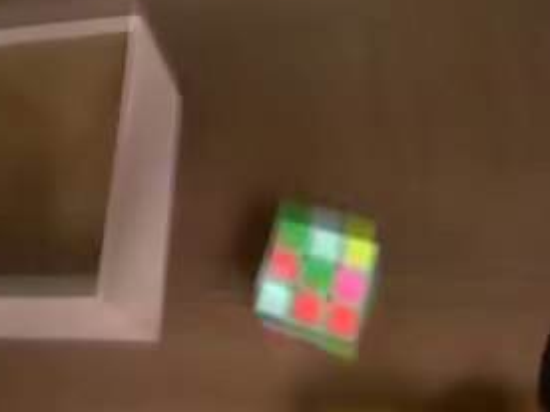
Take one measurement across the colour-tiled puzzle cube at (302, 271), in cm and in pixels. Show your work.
Actual span ≈ 5.9 cm
Edges: (265, 260), (370, 292)
Span in pixels = √((370 − 265)² + (292 − 260)²) = 110 px
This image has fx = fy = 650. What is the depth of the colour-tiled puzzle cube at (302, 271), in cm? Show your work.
Distance = focal length × actual span / span in pixels = 650 × 5.9 / 110 = 34.9 cm
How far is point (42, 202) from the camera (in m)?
0.480
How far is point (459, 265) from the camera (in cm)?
39.2
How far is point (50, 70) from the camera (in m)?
0.477
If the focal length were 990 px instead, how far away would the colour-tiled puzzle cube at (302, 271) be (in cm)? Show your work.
Distance = focal length × actual span / span in pixels = 990 × 5.9 / 110 = 53.1 cm
